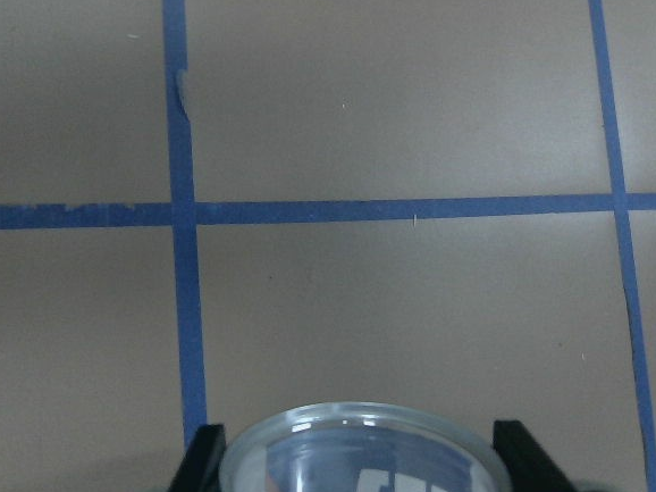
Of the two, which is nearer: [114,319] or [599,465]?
[114,319]

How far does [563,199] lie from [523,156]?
33 mm

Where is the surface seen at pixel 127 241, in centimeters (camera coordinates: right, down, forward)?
(-8.3, -0.2, 21.6)

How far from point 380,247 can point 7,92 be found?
0.559 feet

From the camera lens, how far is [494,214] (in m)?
0.272

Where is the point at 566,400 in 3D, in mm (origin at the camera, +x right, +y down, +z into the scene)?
(124, 80, 275)

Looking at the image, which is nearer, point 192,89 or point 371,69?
point 192,89

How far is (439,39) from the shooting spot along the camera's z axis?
0.273 metres

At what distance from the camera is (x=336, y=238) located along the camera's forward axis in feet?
0.801

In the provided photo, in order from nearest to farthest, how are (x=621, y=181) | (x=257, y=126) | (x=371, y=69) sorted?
(x=257, y=126)
(x=371, y=69)
(x=621, y=181)

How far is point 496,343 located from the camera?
0.265 meters

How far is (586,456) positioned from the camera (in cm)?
27.5

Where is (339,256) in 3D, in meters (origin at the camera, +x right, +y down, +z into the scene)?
(0.005, 0.005, 0.244)

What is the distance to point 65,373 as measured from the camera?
0.668ft

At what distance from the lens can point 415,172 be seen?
261 millimetres

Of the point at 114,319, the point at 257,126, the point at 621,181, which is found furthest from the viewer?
the point at 621,181

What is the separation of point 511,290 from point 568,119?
102 millimetres

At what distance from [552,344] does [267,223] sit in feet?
0.530

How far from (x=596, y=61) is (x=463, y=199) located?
0.404 ft

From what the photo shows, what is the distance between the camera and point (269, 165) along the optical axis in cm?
23.8

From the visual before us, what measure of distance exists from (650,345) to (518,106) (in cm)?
15.3

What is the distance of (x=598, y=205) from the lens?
0.295m
